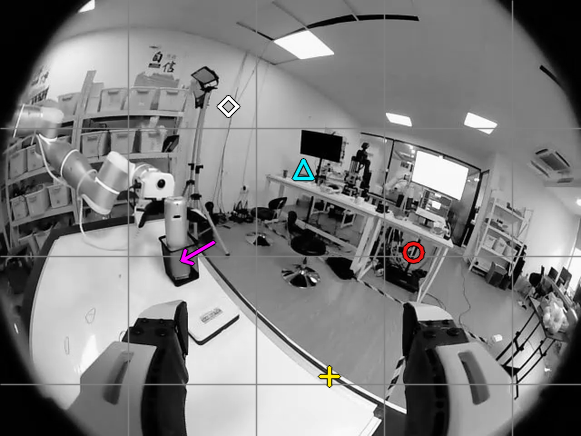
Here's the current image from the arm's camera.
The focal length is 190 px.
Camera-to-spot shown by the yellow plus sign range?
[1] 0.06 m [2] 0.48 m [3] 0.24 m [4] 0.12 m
[3]
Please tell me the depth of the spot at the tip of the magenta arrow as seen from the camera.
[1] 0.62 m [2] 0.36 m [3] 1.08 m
[2]
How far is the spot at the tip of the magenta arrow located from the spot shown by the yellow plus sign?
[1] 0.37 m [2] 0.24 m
[1]
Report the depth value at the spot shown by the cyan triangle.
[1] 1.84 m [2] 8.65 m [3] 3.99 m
[3]
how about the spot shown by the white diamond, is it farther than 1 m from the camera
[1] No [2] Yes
[2]
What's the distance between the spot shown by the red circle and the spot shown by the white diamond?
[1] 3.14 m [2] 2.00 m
[1]
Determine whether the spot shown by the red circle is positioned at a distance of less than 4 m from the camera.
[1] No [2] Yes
[2]
